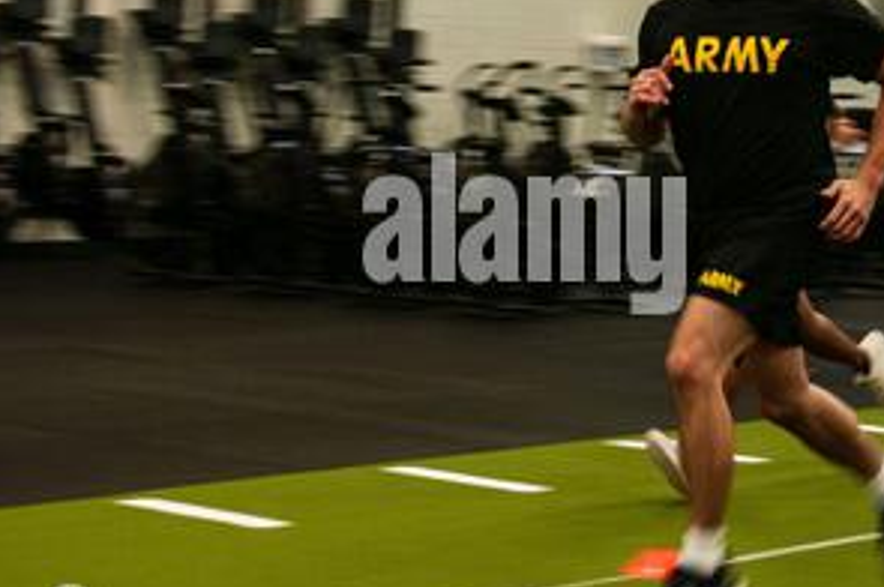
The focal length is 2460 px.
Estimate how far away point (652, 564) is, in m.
6.395
